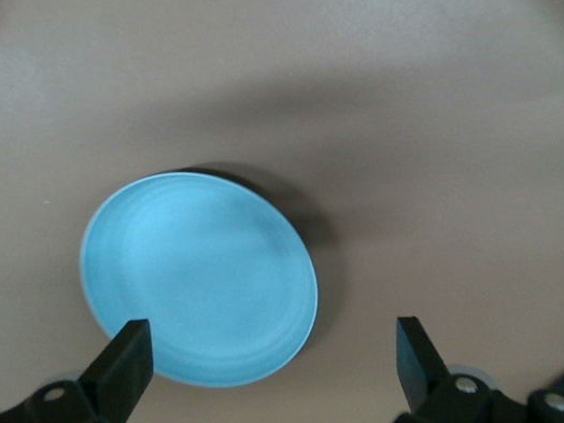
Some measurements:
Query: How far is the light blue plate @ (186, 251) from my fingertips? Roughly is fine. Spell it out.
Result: two hundred eleven millimetres
